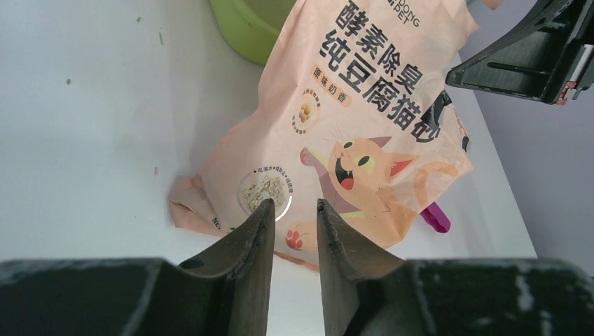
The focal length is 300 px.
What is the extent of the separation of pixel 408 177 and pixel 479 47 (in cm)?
73.1

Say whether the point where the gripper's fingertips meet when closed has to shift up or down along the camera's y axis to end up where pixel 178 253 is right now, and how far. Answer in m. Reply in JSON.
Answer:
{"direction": "down", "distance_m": 0.057}

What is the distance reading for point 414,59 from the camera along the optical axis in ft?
0.910

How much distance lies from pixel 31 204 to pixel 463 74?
377 mm

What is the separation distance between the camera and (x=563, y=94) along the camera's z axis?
257 millimetres

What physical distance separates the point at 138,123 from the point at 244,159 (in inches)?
4.69

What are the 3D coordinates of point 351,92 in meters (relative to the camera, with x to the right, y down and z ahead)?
(0.047, -0.069, 0.269)

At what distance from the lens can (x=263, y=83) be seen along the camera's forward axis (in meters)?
0.246

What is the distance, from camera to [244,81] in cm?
37.2

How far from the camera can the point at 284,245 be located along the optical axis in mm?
270

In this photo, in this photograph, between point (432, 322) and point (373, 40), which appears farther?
point (373, 40)

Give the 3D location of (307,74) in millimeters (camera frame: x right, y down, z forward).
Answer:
(7, -76, 240)

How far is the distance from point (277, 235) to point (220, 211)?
0.203ft

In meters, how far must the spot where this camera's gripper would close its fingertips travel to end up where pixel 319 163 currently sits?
0.131

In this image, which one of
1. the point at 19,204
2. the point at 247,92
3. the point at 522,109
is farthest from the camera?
the point at 522,109

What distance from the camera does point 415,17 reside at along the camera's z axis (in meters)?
0.269

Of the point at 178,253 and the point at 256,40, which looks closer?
the point at 178,253

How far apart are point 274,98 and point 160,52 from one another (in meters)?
0.165

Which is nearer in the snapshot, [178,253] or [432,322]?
[432,322]

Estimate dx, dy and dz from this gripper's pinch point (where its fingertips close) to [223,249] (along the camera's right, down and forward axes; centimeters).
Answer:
(-2.0, 0.5, -6.4)

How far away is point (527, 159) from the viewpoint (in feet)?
2.413

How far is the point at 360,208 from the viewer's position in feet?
0.974

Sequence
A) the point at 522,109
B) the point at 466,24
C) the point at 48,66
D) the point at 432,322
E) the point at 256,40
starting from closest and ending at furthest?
the point at 432,322
the point at 48,66
the point at 466,24
the point at 256,40
the point at 522,109

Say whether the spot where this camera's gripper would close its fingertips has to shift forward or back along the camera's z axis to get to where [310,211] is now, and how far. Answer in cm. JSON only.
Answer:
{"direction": "forward", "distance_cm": 12.5}

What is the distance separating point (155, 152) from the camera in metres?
0.284

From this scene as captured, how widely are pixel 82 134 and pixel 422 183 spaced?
0.323 m

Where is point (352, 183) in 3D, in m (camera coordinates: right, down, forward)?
(0.053, 0.014, 0.295)
